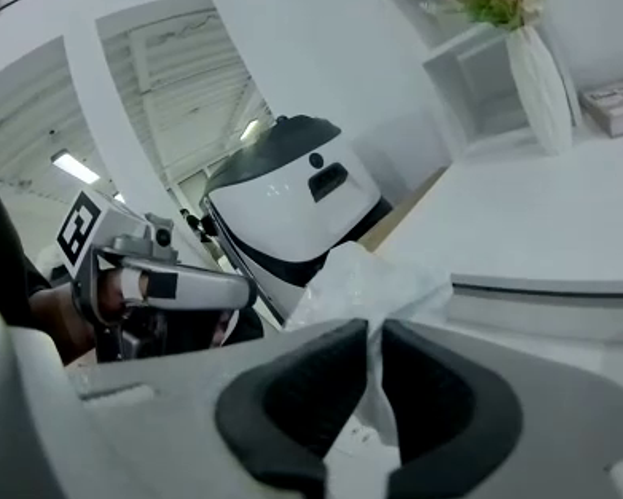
Prompt: Find the depth of point (569, 98).
Response: Around 21.3 cm.

Prompt: Which object lies further away from the lens, point (502, 243) or point (445, 196)?
Response: Point (445, 196) is more distant.

Prompt: Is the separation between point (403, 86) and the camera under 30 cm? Return a boolean.
Response: False

Prompt: From this vantage point, how far off is point (458, 8)?
Response: 20.6 cm.

Prompt: Tell me the distance from the camera to point (486, 8).
Response: The camera is 17.3 cm from point (486, 8).

Prompt: what's the real distance point (352, 184) to point (403, 86)
Response: 42.0 cm or so.

